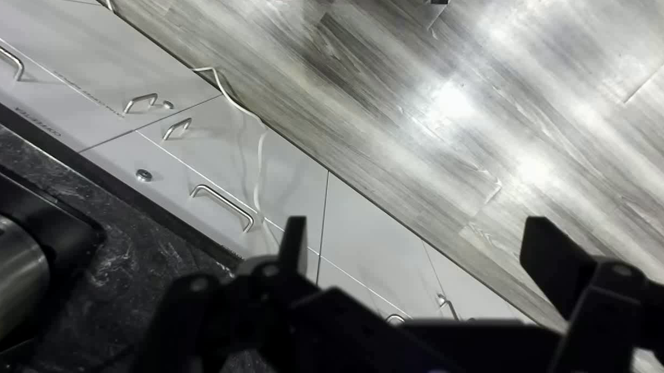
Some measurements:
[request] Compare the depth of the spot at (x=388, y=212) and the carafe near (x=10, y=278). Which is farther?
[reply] spot at (x=388, y=212)
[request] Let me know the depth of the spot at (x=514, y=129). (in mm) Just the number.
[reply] 1439
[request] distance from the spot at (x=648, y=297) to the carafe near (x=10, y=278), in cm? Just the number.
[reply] 59.7
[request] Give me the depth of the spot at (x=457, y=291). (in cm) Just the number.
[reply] 120.3
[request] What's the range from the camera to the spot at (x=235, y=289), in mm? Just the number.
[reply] 114
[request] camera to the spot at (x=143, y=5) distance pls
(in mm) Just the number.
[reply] 1297
